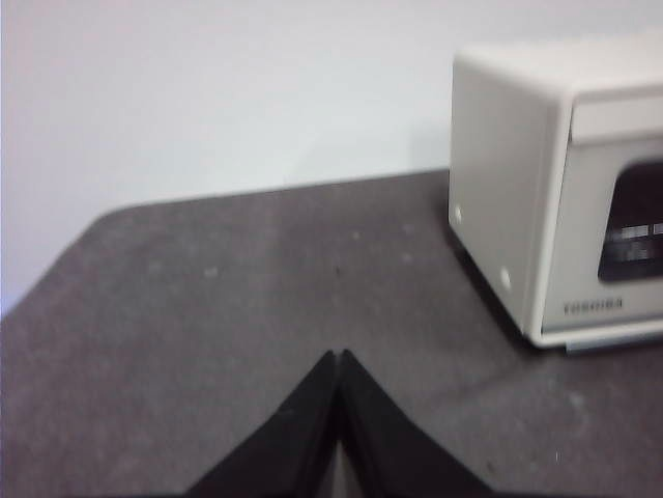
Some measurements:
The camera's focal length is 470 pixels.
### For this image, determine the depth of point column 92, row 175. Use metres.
0.700 m

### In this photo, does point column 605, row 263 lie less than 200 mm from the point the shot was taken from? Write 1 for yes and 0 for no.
0

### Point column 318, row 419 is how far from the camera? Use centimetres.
8.9 cm

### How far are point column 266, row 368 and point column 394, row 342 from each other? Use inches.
4.2 in

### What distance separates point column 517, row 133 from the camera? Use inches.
12.0 in

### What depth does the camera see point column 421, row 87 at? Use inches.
27.1 in

